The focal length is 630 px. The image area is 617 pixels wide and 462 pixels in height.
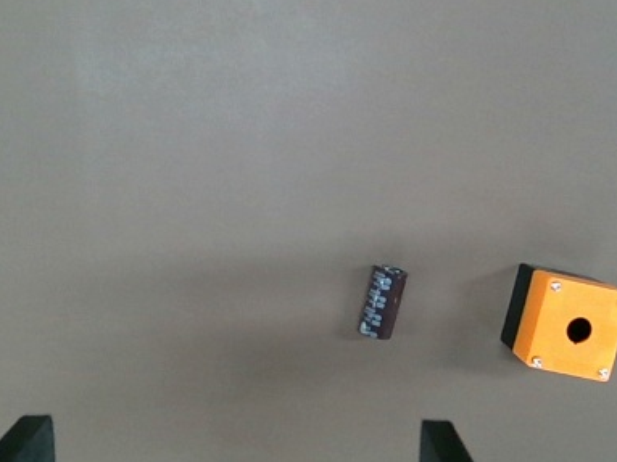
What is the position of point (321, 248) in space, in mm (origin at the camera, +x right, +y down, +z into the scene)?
(11, 16, 561)

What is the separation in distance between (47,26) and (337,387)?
41.1 centimetres

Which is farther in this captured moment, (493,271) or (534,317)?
(493,271)

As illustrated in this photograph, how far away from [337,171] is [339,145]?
0.074 ft

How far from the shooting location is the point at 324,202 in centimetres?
55.5

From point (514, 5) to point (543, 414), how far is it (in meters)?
0.374

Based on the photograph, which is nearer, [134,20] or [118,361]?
[134,20]

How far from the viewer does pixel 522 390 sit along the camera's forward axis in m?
0.591

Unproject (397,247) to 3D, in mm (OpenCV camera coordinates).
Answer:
(79, 14, 564)

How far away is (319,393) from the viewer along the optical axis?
1.910 ft

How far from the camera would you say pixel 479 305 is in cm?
57.6

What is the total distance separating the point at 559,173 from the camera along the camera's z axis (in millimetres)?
561

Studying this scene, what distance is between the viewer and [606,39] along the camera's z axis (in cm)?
54.5

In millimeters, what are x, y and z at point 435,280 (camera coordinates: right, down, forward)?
(115, 45, 571)

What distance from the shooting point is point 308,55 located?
53.4cm

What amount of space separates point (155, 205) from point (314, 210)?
0.141 m

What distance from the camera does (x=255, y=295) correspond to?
1.853ft

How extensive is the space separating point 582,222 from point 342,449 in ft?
0.994

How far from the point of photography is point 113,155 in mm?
539

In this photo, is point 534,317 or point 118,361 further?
point 118,361

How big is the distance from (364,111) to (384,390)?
0.256 meters
